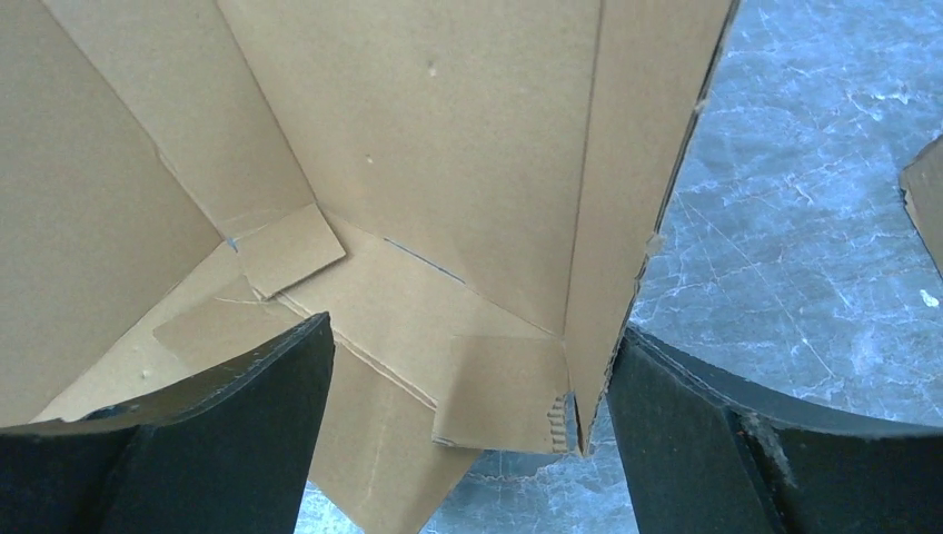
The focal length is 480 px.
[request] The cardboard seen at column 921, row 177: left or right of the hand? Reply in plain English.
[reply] Right, judging by the image.
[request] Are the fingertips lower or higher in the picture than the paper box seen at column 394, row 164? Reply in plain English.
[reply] The fingertips are lower in the picture.
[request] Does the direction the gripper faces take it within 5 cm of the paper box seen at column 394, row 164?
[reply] Yes
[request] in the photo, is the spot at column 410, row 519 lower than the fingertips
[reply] Yes.
